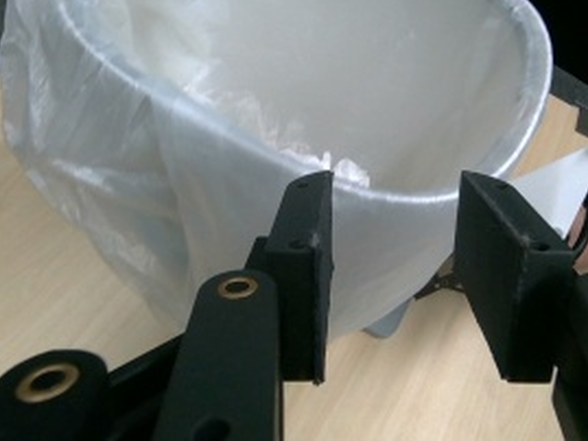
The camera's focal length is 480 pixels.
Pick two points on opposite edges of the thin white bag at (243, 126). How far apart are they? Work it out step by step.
Real size: about 22.4 cm
Edge pixels: (5, 126), (534, 126)
Apparent size = 534 - 5 = 529 px
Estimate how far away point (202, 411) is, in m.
0.05
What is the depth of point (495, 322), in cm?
8.6
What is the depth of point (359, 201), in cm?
15.9
